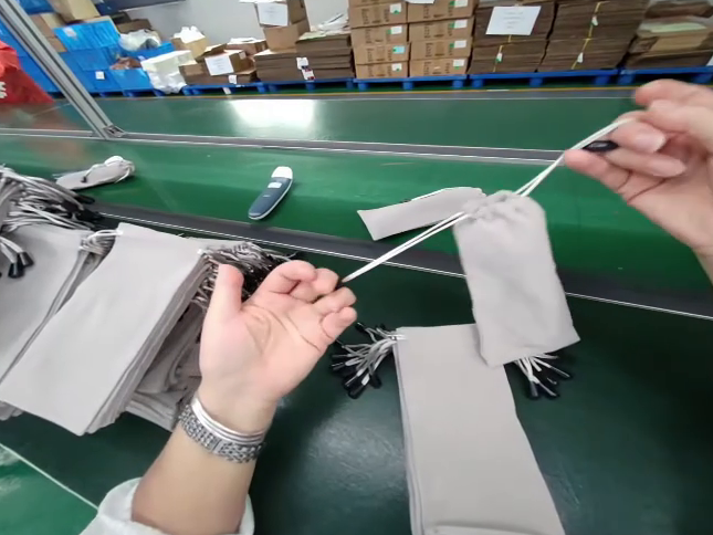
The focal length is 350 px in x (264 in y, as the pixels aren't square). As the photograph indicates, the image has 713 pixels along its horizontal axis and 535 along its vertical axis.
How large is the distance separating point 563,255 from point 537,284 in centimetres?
23.0

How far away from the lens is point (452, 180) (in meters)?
0.580

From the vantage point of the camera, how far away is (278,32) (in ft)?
9.581

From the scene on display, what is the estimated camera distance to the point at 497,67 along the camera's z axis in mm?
2696

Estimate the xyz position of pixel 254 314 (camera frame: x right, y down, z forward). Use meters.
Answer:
(-0.075, 0.045, 0.262)

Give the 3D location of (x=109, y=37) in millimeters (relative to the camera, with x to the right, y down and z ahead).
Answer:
(-3008, -3700, 3471)

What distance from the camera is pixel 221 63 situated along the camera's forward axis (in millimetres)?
3053

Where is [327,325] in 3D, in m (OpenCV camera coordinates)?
(-0.022, 0.056, 0.271)

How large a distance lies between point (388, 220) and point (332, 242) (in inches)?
3.38

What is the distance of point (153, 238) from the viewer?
282 millimetres

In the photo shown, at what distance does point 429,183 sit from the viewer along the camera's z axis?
0.583 metres

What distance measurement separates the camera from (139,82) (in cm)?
370.3

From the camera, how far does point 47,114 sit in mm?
1636

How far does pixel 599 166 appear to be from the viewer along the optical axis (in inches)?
8.33

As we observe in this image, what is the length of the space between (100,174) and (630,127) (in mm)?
850

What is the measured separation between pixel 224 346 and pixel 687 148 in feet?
1.056

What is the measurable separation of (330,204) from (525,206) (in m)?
0.389
